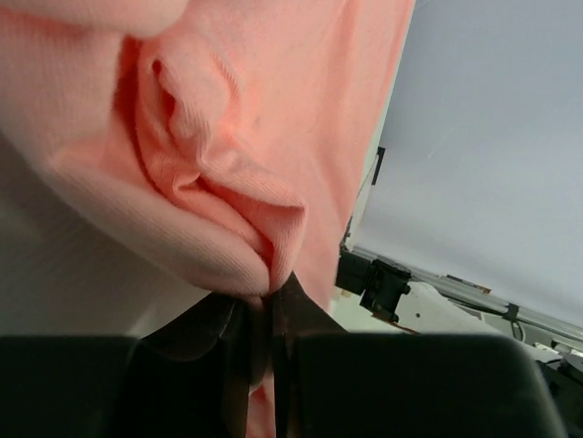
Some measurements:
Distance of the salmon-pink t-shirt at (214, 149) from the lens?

9.7cm

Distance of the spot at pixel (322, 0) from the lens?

15.7cm

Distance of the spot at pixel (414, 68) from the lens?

70.0cm

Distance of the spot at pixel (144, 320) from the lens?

14.5cm

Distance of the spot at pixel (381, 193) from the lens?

89.6cm

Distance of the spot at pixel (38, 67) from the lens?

6.7cm

